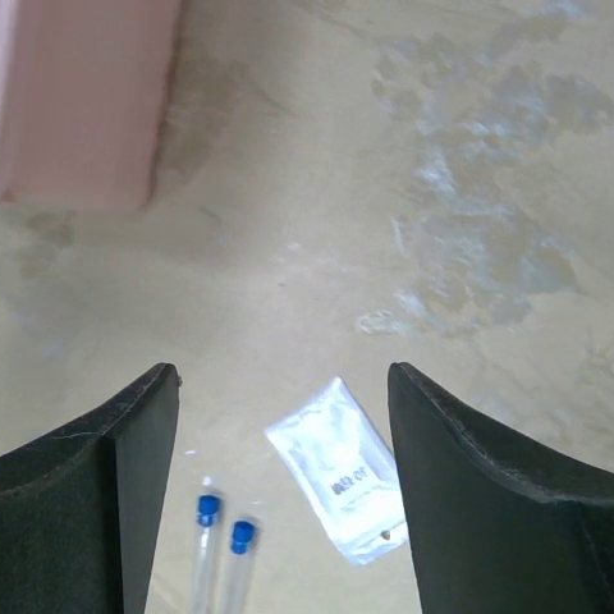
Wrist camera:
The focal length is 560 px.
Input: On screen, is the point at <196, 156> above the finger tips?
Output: Yes.
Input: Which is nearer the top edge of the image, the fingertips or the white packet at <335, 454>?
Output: The fingertips.
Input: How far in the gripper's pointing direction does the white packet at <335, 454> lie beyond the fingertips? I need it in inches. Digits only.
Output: 2.3
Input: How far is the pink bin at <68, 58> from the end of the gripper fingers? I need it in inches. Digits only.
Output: 8.3
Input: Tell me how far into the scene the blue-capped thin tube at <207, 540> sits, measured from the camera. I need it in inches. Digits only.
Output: 14.2
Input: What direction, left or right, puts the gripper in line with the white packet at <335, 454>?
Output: right
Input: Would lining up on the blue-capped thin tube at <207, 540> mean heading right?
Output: No.
